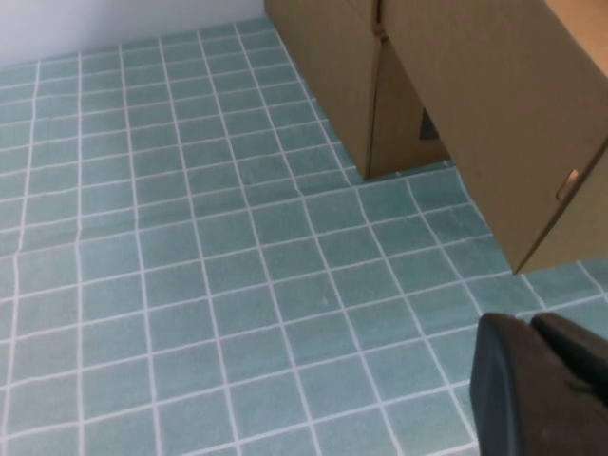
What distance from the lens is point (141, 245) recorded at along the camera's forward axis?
0.469 m

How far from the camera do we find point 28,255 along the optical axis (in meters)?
0.465

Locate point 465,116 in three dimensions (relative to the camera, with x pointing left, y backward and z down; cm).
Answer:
(-9.5, -32.8, -6.8)

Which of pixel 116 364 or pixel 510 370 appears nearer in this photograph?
pixel 510 370

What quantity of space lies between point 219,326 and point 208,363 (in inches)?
1.18

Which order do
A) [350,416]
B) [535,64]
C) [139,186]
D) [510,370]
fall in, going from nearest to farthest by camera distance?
1. [510,370]
2. [535,64]
3. [350,416]
4. [139,186]

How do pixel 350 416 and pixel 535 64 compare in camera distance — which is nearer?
pixel 535 64

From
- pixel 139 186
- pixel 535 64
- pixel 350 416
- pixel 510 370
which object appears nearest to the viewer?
pixel 510 370

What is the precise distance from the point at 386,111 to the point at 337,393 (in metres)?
0.226

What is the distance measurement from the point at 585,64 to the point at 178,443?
0.300 m

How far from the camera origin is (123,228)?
0.482 meters

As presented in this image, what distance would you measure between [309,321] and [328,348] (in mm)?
26

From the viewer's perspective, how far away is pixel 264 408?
1.217 feet

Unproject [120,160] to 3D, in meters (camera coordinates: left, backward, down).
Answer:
(0.167, -0.543, -0.071)

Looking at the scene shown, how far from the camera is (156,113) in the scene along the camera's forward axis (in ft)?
1.943

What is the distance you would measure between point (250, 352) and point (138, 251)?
135 millimetres

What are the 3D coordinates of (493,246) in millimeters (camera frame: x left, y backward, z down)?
(-155, -459, 9)

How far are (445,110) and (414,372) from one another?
172 mm

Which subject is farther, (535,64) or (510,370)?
(535,64)

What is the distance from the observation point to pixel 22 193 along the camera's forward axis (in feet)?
1.688

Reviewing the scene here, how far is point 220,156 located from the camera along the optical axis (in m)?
0.544

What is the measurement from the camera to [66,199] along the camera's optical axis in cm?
50.8

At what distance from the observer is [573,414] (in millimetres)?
78
